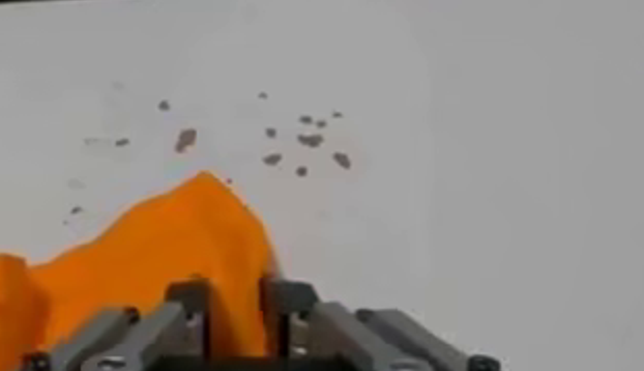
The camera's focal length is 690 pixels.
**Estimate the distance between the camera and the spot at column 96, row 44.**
36.9 cm

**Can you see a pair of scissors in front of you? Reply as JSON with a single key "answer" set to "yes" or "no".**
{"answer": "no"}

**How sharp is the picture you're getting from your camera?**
It is rather soft and blurry, with little fine detail.

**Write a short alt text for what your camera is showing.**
A robot gripper holds an orange cloth over a pale surface scattered with dark brown bits.

